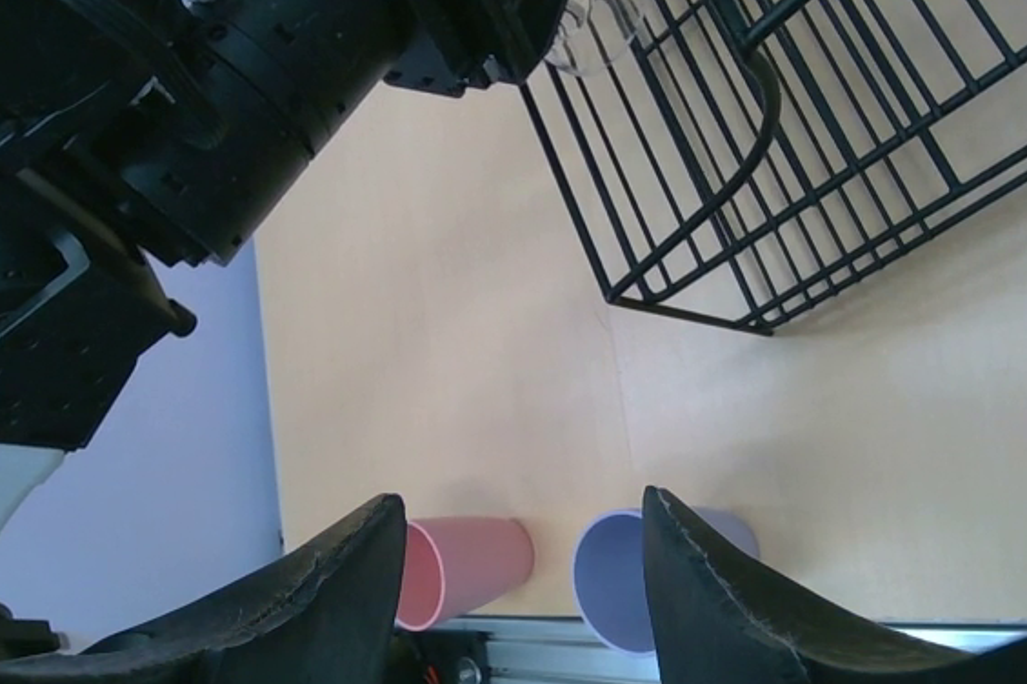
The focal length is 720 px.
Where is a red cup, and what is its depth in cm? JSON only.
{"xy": [464, 559], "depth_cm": 49.9}
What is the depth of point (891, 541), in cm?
39.2
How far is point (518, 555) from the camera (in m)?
0.55
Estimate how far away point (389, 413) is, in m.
0.69
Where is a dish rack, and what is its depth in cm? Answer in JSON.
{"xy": [767, 93], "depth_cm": 20.1}
